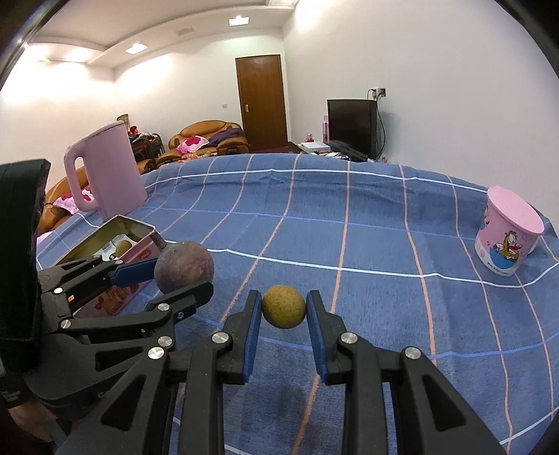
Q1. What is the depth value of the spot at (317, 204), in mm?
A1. 313 mm

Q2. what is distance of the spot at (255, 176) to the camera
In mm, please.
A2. 354 mm

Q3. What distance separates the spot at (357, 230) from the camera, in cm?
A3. 26.6 cm

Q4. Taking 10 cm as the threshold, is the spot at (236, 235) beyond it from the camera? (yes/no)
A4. yes

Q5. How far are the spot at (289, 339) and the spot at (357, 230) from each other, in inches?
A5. 6.7 in

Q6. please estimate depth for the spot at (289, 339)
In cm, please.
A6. 15.4 cm

